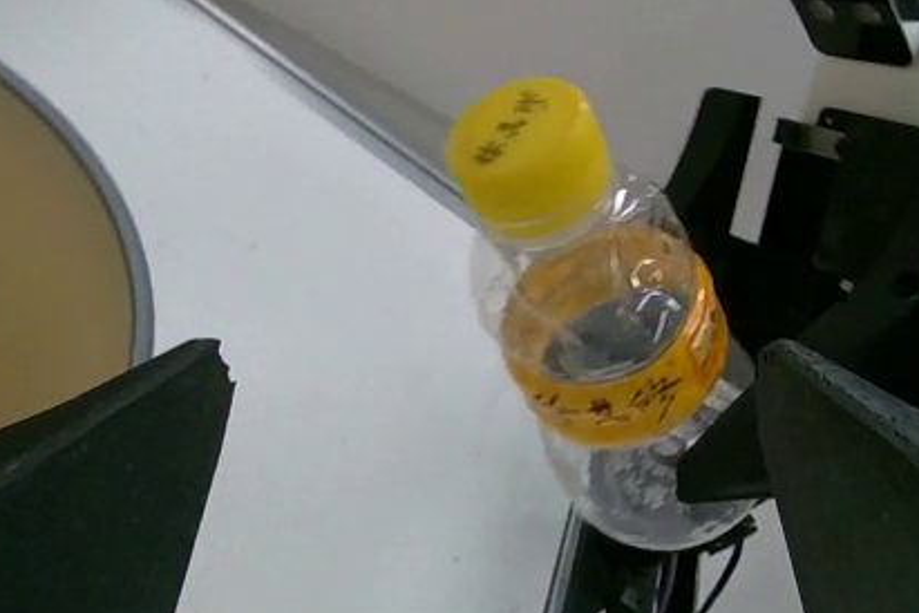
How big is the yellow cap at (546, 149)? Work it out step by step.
Real span ~ 3.2 cm
Opposite edges: (464, 191), (598, 124)
Apparent span = sqrt((598 - 464)**2 + (191 - 124)**2) = 150 px
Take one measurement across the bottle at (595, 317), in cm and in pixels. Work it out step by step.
Real span ~ 5.4 cm
Opposite edges: (506, 360), (704, 266)
Apparent span = sqrt((704 - 506)**2 + (360 - 266)**2) = 219 px
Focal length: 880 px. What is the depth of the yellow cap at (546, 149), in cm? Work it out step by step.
Depth = focal length * real span / apparent span = 880 * 3.2 / 150 = 18.8 cm
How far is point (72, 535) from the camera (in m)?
0.10
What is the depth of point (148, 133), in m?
0.65
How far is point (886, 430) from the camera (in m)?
0.10
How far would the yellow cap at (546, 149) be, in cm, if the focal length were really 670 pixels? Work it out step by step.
Depth = focal length * real span / apparent span = 670 * 3.2 / 150 = 14.3 cm
